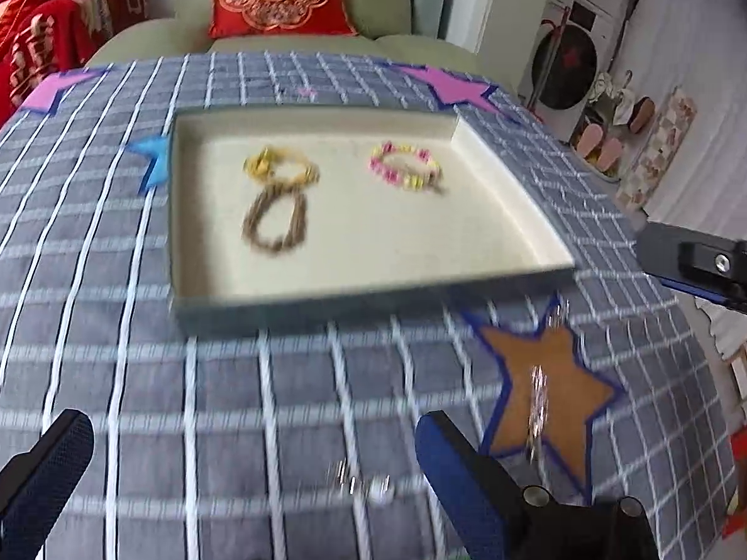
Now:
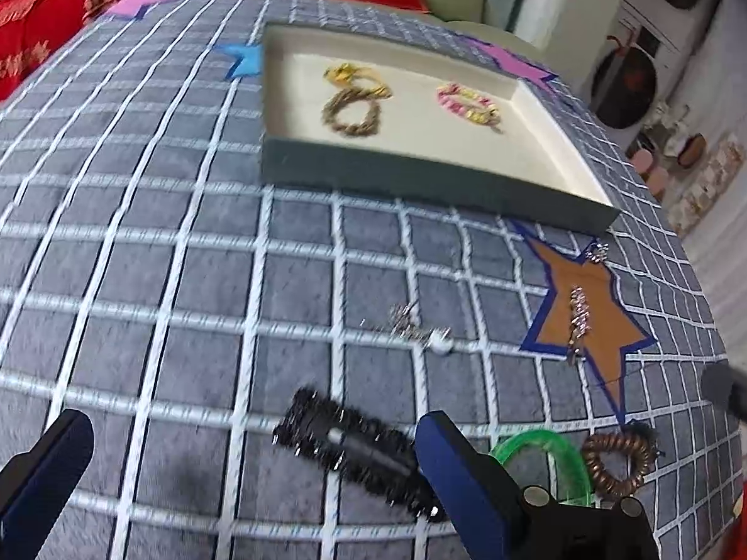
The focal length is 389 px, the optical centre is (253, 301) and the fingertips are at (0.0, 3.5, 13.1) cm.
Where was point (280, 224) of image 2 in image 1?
[206, 390]
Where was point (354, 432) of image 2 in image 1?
out of view
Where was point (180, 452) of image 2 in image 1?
out of view
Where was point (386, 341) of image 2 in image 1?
[325, 500]
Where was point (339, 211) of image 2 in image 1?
[267, 361]
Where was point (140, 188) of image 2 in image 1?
[65, 361]
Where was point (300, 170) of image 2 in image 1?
[220, 323]
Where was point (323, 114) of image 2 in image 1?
[243, 230]
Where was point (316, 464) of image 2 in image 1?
out of view
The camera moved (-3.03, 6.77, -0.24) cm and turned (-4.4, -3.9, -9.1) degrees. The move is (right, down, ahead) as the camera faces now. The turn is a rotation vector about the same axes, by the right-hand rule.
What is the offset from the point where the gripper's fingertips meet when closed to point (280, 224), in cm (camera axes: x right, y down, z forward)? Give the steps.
Match in image 1: (206, 390)
Lens distortion: small
Corrected for the turn = (206, 390) rotated by (4.4, 3.9, 9.1) degrees = (222, 352)
Parallax in y = 352 - 224 = 128 px
Pixels from centre = 352 - 301 = 51 px
Depth = (focal length × move down - pixels from centre × move ahead) / parallax = (389 × 6.77 - 51 × (-0.24)) / 128 = (2633.53 - (-12.24)) / 128 = 2645.77 / 128 = 20.7 cm
Right of the camera = (x - centre x) × depth / focal length = (280 - 253) × 20.7 / 389 = 1.4 cm
Down from the camera = (y - centre y) × depth / focal length = (224 - 301) × 20.7 / 389 = -4.1 cm
From the fingertips = (right, down, depth) - fingertips = (1.4, -4.1, 20.7) - (0.0, 3.5, 13.1) = (1.4, -7.6, 7.6) cm
Would closing now pinch that exact spot? no
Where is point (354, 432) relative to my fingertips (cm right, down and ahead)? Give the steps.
Match in image 1: out of view, so can't triangulate
Depth by eye ≈ 14.6 cm
Right of the camera ≈ 4.0 cm
Down from the camera ≈ 5.3 cm
From the fingertips = (right, down, depth) - fingertips = (4.0, 5.3, 14.6) - (0.0, 3.5, 13.1) = (4.0, 1.8, 1.5) cm
Would closing now pinch that exact spot? no
